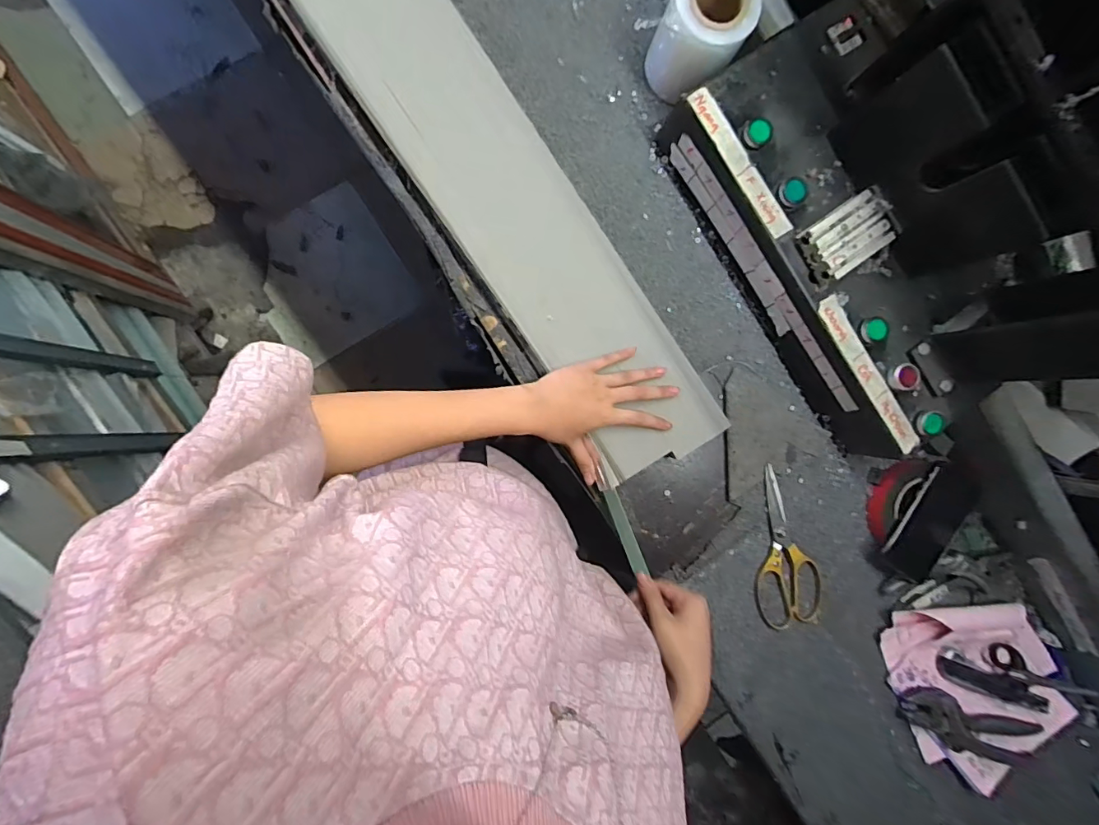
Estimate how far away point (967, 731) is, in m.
0.611
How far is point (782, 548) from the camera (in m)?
0.600
